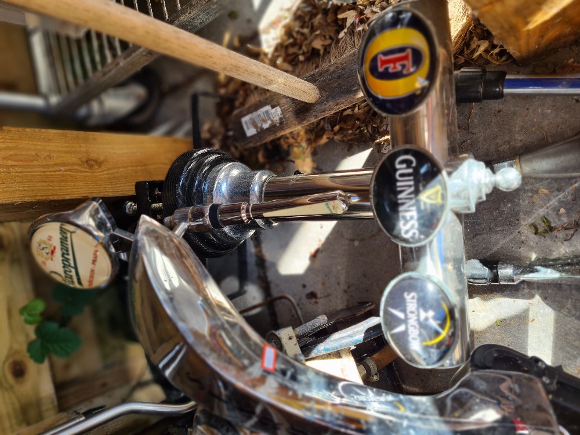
| the black badge at pixel (397, 62) span across | 8 centimeters |
| the metal screw at pixel (133, 207) physical width | 1 centimeter |
| the metal pipe at pixel (319, 183) → the wooden plank at pixel (301, 112) length | 16 centimeters |
| nearer item, the metal screw at pixel (133, 207) vs the metal pipe at pixel (319, 183) | the metal pipe |
| farther from camera (the black badge at pixel (397, 62) vs the wooden plank at pixel (301, 112)) | the wooden plank |
